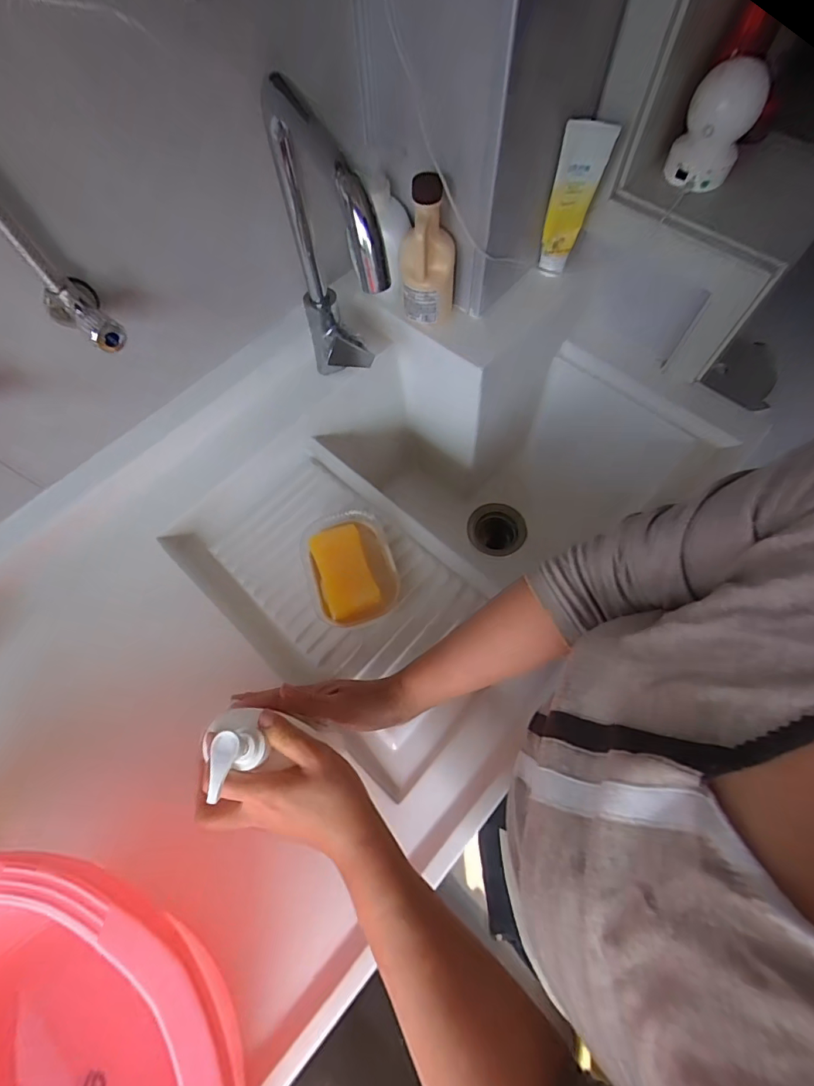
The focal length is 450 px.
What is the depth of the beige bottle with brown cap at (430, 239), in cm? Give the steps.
Endpoints: (427, 171), (426, 324)
Actual size ≈ 19.4 cm
Size in pixels = √((427 − 426)² + (324 − 171)²) = 153 px
Distance = focal length × actual size / size in pixels = 450 × 19.4 / 153 = 57.1 cm
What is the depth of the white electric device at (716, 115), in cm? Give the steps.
Endpoints: (753, 56), (686, 191)
Actual size ≈ 18.9 cm
Size in pixels = √((753 − 686)² + (191 − 56)²) = 151 px
Distance = focal length × actual size / size in pixels = 450 × 18.9 / 151 = 56.3 cm
